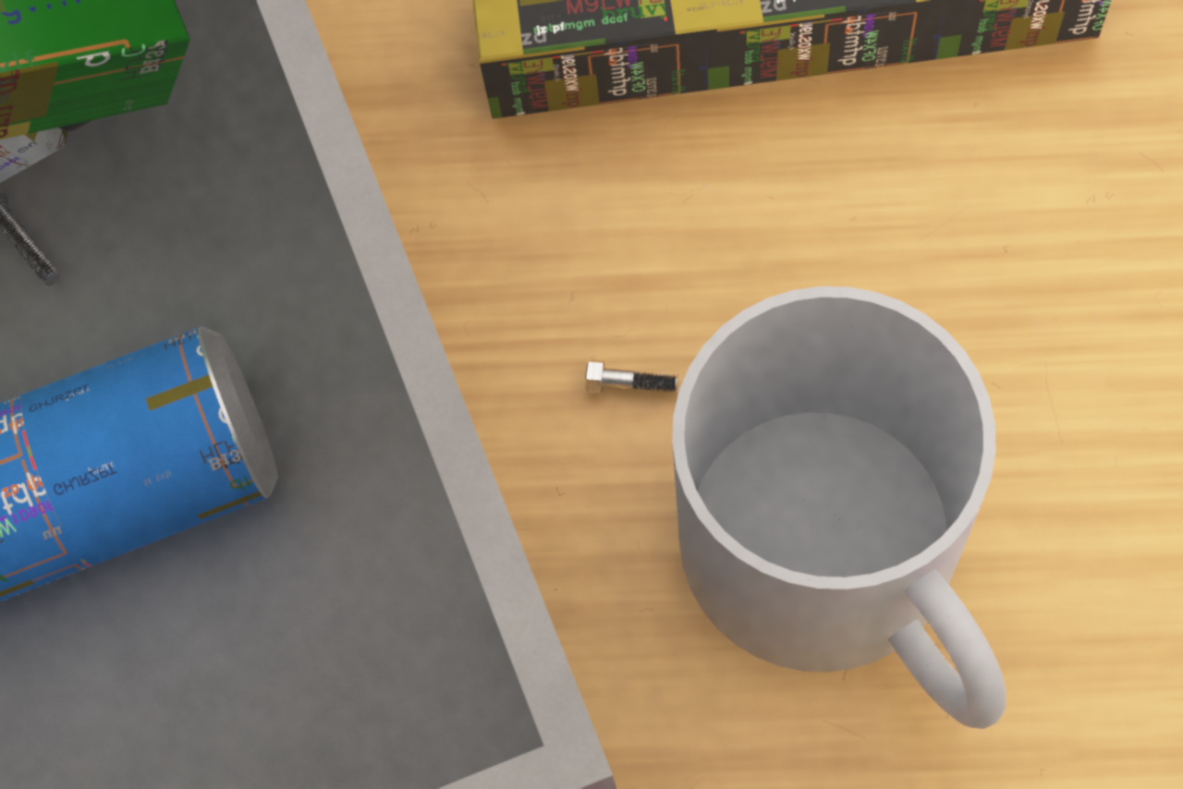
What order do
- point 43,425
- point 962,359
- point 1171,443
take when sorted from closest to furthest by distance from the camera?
1. point 962,359
2. point 43,425
3. point 1171,443

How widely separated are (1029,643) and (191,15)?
0.33 metres

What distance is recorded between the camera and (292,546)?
588 millimetres

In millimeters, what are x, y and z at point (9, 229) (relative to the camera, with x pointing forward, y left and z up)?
(624, 182, 52)

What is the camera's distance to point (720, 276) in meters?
0.61

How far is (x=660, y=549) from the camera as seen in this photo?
0.58 metres

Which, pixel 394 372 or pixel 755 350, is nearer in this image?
pixel 755 350

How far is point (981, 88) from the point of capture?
63.1 cm

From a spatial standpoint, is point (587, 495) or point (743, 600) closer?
point (743, 600)

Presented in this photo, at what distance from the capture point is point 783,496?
583 mm

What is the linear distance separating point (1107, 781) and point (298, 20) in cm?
31.2

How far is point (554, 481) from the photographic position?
0.59m

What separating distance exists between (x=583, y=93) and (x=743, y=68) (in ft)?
0.17

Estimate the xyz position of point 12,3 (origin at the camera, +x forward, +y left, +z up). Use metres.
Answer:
(0.515, 0.150, 0.101)

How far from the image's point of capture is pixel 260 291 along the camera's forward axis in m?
0.62

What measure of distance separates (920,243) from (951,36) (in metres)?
0.07

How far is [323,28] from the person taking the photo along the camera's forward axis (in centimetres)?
65.4
